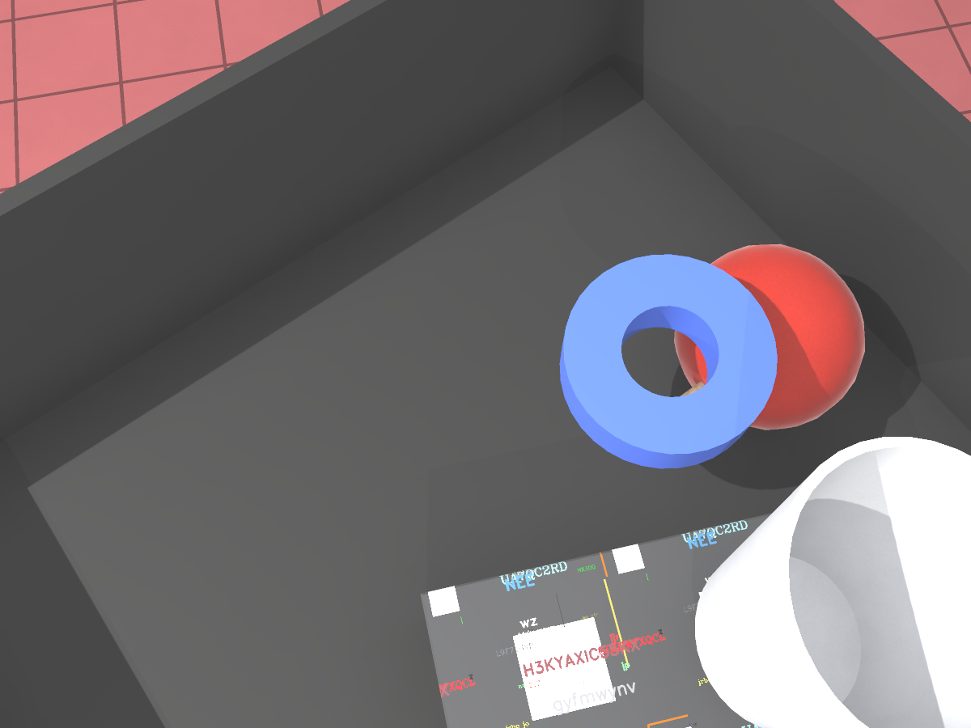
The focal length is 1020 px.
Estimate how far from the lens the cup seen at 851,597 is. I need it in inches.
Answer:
13.4
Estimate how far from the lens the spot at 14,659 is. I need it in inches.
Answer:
14.9
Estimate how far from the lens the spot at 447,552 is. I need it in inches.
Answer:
15.5
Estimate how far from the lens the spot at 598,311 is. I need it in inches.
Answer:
13.4
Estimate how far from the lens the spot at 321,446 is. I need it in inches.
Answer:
16.2
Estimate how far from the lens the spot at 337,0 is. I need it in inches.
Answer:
20.0
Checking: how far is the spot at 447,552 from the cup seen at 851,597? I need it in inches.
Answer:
5.8
